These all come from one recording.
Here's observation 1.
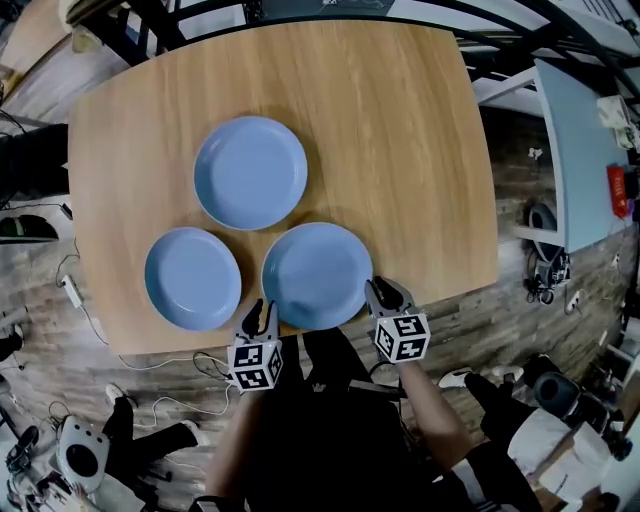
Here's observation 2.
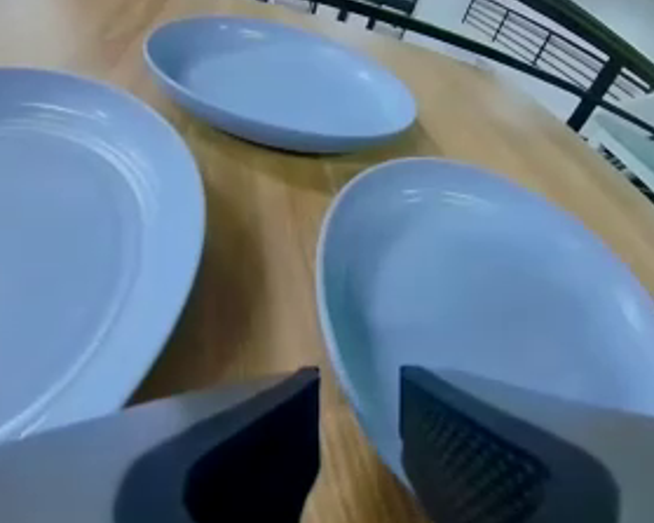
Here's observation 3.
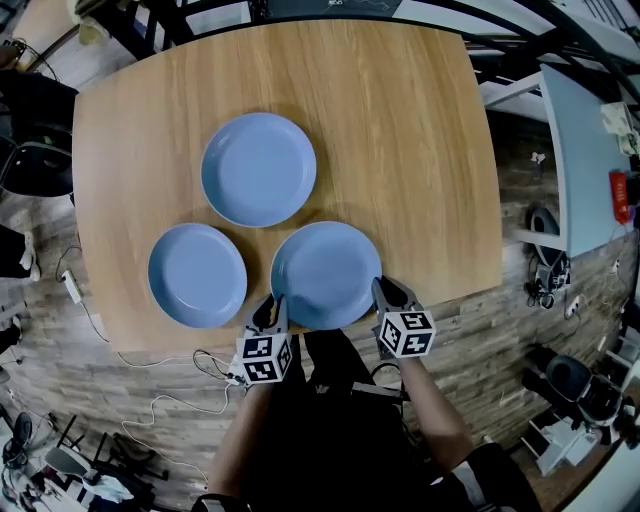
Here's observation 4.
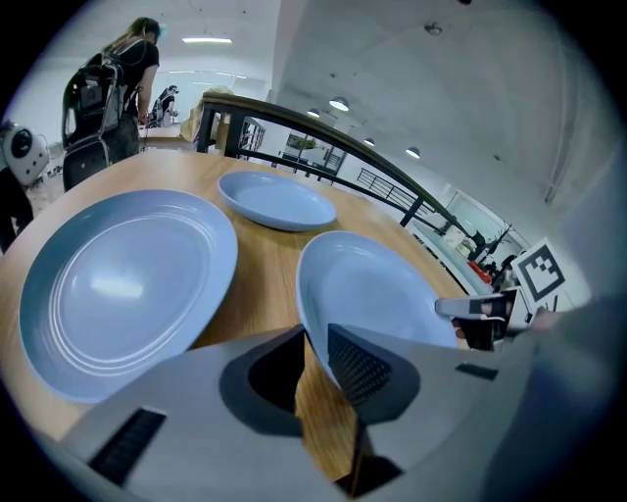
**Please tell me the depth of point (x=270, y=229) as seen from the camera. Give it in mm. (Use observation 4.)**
about 233 mm

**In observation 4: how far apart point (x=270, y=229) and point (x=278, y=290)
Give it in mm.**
about 113 mm

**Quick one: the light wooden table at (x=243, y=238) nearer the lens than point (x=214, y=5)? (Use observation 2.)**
yes

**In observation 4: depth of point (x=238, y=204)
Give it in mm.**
about 195 mm

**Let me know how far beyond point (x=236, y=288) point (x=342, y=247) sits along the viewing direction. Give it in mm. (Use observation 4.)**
about 63 mm

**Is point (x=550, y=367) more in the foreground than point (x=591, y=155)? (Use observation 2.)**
yes

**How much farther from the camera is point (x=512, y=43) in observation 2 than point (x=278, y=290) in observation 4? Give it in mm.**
5041 mm

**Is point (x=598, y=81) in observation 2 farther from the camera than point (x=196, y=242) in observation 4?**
yes

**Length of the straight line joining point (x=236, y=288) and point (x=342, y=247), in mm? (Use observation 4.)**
about 141 mm

